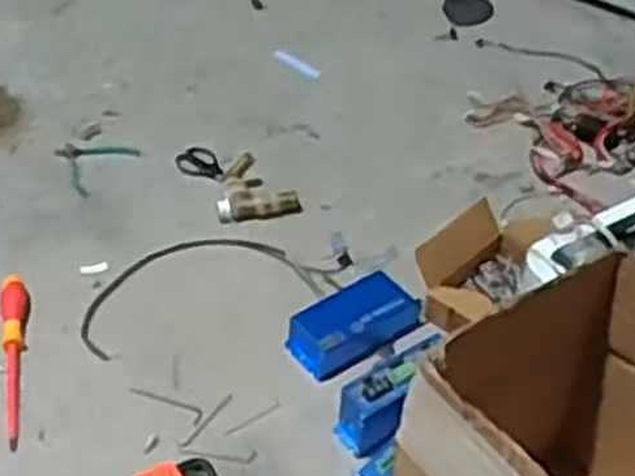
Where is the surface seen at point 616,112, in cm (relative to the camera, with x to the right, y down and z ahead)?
(43.0, -18.2, 150.6)

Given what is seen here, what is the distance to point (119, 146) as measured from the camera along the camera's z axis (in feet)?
4.900

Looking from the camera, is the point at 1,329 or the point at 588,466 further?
the point at 1,329

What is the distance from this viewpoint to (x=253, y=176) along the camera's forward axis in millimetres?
1437

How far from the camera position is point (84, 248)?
4.411 ft

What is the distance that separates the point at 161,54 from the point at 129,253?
458 mm

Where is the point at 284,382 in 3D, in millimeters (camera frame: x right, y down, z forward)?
(-38, 167, 1193)

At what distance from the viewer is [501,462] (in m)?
0.798

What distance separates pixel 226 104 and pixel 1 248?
0.426m

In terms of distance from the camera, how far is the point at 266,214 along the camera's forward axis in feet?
4.550

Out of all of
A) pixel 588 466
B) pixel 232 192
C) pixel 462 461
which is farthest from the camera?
pixel 232 192

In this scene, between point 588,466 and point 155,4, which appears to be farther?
point 155,4

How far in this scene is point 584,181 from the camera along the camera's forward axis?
144.8cm

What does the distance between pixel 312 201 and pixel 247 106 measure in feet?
0.822

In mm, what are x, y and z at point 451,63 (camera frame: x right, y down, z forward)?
(213, -279, 1641)

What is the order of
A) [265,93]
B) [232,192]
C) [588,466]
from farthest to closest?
1. [265,93]
2. [232,192]
3. [588,466]

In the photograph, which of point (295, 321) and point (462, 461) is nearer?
point (462, 461)

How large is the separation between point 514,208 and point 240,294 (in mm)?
398

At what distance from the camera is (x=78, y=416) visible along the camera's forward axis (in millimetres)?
1165

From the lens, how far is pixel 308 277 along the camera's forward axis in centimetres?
131.4

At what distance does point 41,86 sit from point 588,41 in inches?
35.73

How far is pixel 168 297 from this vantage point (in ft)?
4.210

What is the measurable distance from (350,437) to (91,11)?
3.175 feet
